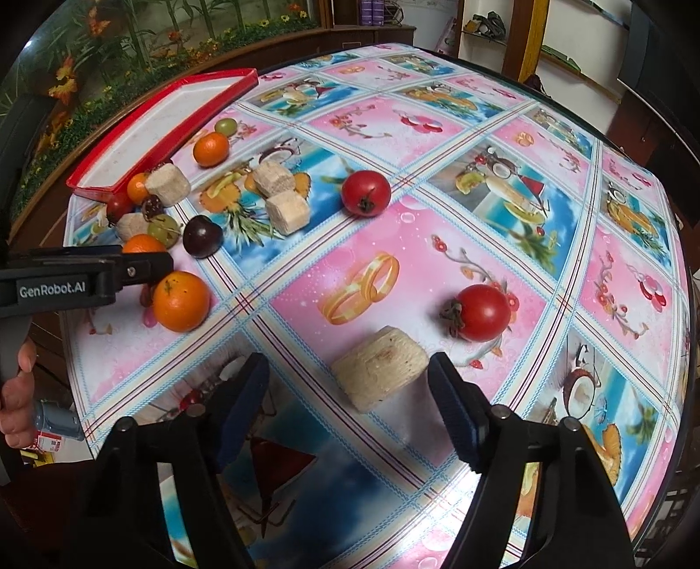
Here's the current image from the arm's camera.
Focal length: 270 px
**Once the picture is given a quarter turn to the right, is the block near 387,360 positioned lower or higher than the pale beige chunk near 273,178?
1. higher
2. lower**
2. lower

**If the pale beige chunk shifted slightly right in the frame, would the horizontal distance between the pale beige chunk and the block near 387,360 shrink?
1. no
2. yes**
2. yes

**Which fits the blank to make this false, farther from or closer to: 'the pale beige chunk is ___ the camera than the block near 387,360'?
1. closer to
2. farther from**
1. closer to

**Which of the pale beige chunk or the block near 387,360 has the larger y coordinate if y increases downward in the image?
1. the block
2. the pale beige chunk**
1. the block

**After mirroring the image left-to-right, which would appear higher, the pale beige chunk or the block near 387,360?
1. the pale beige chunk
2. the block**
1. the pale beige chunk

